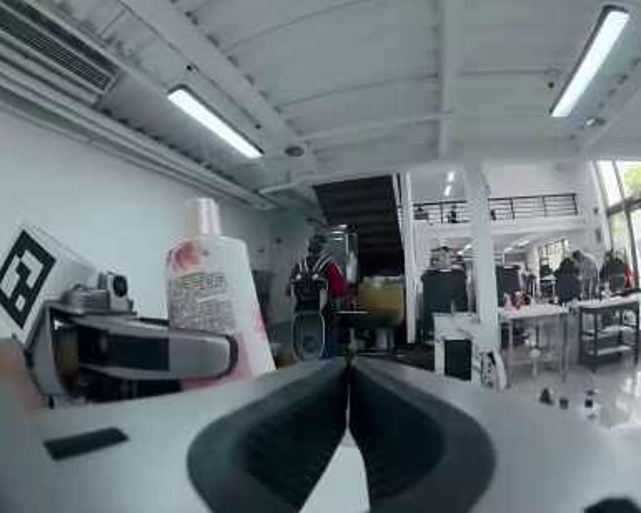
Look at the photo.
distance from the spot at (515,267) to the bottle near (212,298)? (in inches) Around 141.6 in, point to point.
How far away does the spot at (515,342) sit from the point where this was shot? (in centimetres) Maybe 261.9 cm.
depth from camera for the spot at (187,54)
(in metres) It's about 1.424 m away.
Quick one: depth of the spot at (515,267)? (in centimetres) Its depth is about 268.9 cm.
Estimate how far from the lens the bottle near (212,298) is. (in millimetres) The depth is 159 mm.
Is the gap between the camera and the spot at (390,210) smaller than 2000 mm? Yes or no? no
